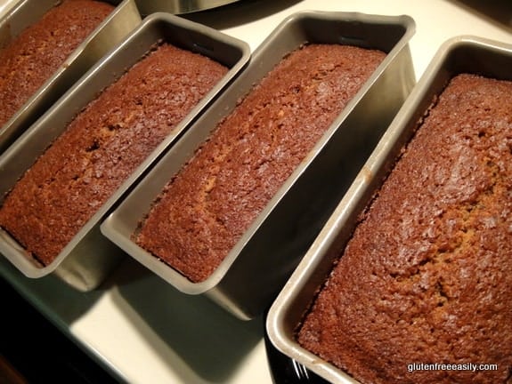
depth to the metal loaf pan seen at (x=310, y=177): 40 cm.
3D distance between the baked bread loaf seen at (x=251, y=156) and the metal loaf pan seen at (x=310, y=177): 4 cm.
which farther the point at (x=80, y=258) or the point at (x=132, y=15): The point at (x=132, y=15).
